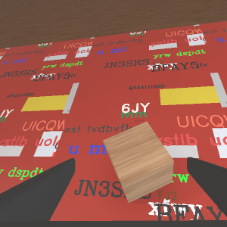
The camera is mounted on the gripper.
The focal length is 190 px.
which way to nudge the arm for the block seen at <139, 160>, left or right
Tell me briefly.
For alignment with the block seen at <139, 160>, the direction of travel is right.
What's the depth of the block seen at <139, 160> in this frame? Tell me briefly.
Along the camera's viewing axis, the block seen at <139, 160> is 196 mm out.
